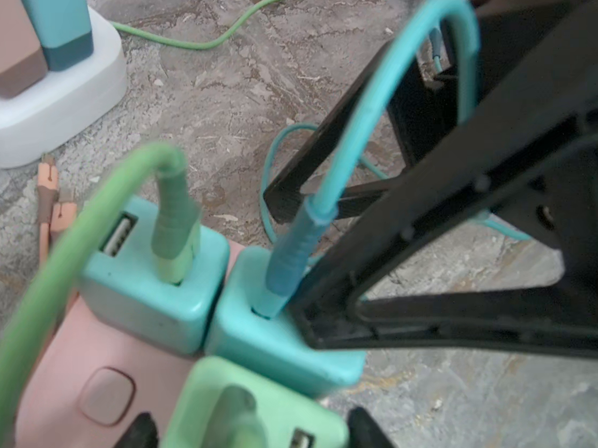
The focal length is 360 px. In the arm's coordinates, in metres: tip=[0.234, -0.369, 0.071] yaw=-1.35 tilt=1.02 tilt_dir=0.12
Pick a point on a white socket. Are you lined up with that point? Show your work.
White socket: pixel (58, 116)
Where the gripper would land, going straight down: (249, 431)
Gap right in the picture ~ -0.089 m
Gap up in the picture ~ 0.131 m
Picture right, in the arm's axes = (cos(yaw), sin(yaw)) = (cos(-1.35), sin(-1.35)) = (0.219, -0.976)
Picture up, in the arm's axes = (-sin(yaw), cos(yaw)) = (0.976, 0.219)
Move = gap right * picture right + gap up * picture up = -0.089 * (0.219, -0.976) + 0.131 * (0.976, 0.219) = (0.108, 0.116) m
Goal = tip + move = (0.234, -0.369) + (0.108, 0.116) = (0.342, -0.253) m
Distance to move = sqrt(0.108**2 + 0.116**2) = 0.158 m
Lined up (within 0.02 m)? 0.158 >= 0.02, so no
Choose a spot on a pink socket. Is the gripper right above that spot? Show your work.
Pink socket: pixel (74, 381)
Where the gripper would land, going straight down: (249, 431)
Gap right in the picture ~ -0.049 m
Gap up in the picture ~ 0.013 m
Picture right, in the arm's axes = (cos(yaw), sin(yaw)) = (cos(-1.35), sin(-1.35)) = (0.219, -0.976)
Picture up, in the arm's axes = (-sin(yaw), cos(yaw)) = (0.976, 0.219)
Move = gap right * picture right + gap up * picture up = -0.049 * (0.219, -0.976) + 0.013 * (0.976, 0.219) = (0.002, 0.051) m
Goal = tip + move = (0.234, -0.369) + (0.002, 0.051) = (0.236, -0.318) m
Distance to move = sqrt(0.002**2 + 0.051**2) = 0.051 m
Lined up (within 0.02 m)? 0.051 >= 0.02, so no
